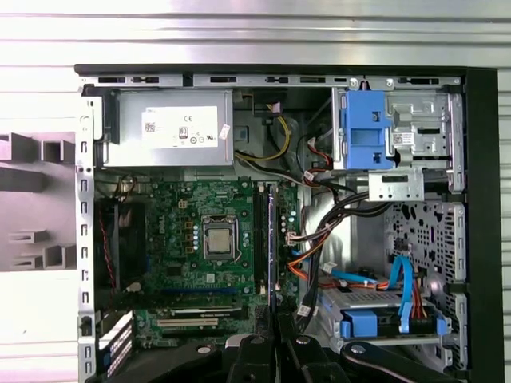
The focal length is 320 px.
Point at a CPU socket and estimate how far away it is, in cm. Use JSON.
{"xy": [219, 227], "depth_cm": 46.7}
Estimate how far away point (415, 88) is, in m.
0.336
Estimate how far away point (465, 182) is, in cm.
33.3
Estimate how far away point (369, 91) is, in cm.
32.7
